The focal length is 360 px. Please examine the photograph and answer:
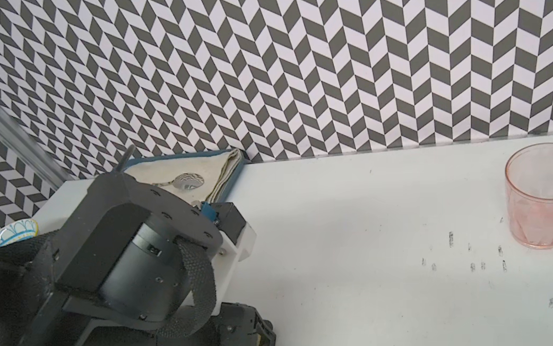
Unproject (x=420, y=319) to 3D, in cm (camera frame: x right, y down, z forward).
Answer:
(14.3, 13.5, 32.4)

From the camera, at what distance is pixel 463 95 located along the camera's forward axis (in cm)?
46.8

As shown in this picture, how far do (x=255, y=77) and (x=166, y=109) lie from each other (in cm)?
18.4

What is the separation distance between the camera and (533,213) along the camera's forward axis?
0.300m

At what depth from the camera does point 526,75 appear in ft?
1.401

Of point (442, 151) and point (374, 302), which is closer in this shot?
point (374, 302)

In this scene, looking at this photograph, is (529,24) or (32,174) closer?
(529,24)

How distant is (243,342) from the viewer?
0.911ft

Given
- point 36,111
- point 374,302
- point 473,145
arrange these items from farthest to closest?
point 36,111 → point 473,145 → point 374,302

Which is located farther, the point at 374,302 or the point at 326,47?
the point at 326,47

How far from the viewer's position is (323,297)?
383 millimetres

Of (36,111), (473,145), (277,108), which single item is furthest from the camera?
(36,111)

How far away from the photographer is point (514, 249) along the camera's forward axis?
34.1 cm

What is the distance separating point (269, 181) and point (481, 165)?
308 millimetres

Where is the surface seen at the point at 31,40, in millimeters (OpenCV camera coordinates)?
(-383, -189, 654)

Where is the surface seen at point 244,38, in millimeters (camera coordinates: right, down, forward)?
(-38, -170, 528)

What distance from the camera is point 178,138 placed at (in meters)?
0.690

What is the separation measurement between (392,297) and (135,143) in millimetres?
567

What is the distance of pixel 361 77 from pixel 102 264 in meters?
0.415

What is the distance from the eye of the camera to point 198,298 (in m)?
0.201

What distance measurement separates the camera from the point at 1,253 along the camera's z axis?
0.220 m

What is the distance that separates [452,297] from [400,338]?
0.220 feet

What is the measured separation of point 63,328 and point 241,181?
1.406 feet
